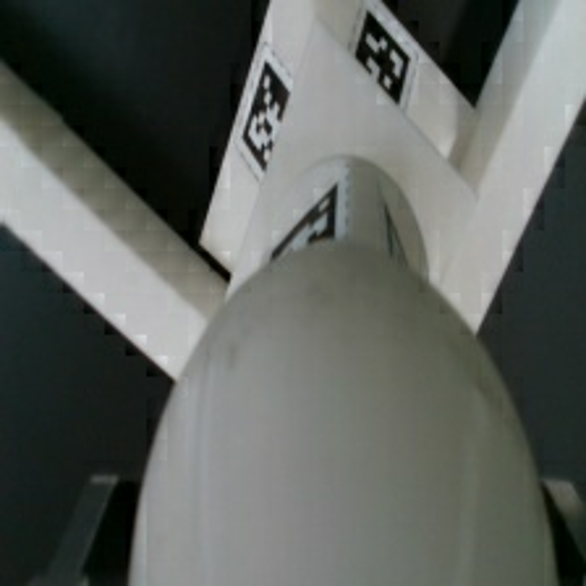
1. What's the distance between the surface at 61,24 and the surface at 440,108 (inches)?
6 in
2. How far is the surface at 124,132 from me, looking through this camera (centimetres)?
18 cm
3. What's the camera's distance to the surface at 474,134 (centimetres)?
17 cm
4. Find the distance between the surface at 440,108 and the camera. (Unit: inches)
6 in
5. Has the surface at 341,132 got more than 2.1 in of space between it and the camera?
yes
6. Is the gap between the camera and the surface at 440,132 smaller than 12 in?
yes
